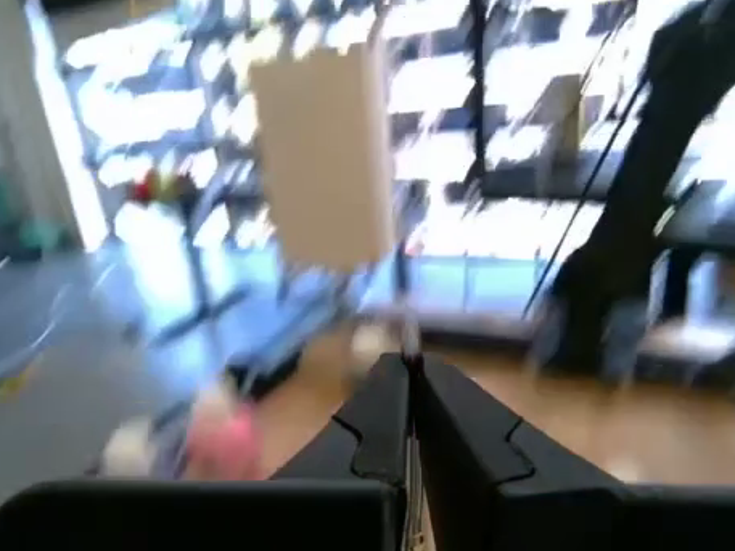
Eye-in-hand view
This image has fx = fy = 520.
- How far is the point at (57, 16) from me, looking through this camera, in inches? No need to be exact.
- Approximately 149 in.
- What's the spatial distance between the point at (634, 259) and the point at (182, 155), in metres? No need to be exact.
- Just about 3.77 m.
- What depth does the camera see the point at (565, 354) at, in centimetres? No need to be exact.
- 65 cm from the camera.
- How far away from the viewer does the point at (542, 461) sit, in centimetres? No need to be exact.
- About 6 cm.
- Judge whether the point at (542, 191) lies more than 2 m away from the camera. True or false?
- false
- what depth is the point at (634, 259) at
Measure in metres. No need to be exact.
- Estimated at 0.56 m.
